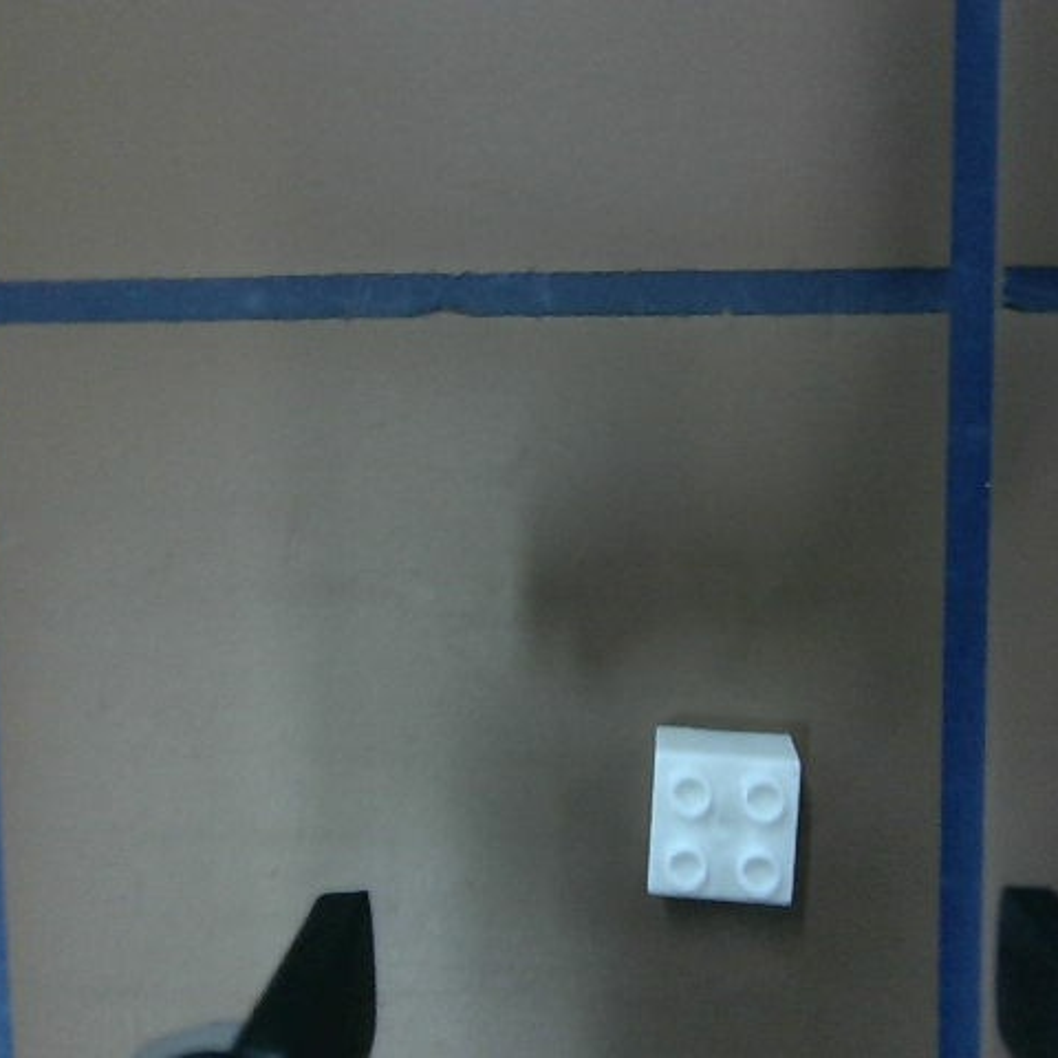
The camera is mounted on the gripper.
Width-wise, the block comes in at 3.1 centimetres.
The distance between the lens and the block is 22.4 centimetres.
